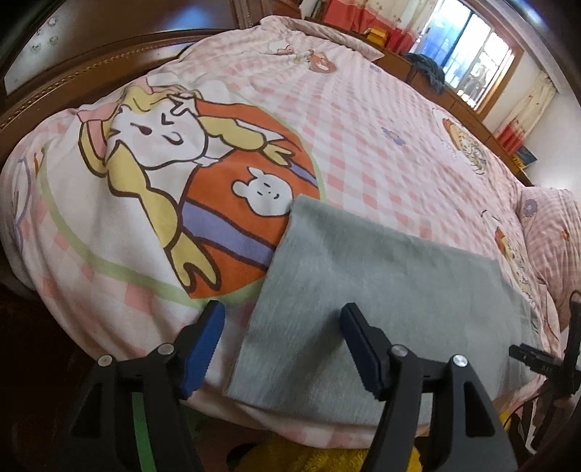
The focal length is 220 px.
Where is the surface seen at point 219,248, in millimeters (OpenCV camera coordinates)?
(-35, 0, 120)

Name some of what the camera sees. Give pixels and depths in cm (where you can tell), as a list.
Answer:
- pink checked cover [363, 120]: 33.9 cm
- pink pillow [556, 232]

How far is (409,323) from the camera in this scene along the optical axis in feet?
0.440

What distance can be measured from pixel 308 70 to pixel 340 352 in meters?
0.567

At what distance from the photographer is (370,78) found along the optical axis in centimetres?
57.2

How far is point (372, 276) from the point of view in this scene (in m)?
0.143

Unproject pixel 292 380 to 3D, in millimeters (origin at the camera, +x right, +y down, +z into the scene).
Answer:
(5, 68, 101)

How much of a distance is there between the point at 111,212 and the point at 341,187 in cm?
17.7

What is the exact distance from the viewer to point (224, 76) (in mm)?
251

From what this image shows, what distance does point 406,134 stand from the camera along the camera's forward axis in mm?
392

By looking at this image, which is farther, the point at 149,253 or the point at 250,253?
the point at 250,253

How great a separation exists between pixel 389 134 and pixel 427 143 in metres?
0.213

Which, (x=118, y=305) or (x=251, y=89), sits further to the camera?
(x=251, y=89)

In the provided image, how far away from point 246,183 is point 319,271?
7.5 cm

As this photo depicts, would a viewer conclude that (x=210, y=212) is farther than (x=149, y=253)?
Yes

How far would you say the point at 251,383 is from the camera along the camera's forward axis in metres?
0.095

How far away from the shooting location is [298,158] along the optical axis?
0.187 m

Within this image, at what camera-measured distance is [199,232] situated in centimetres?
12.0
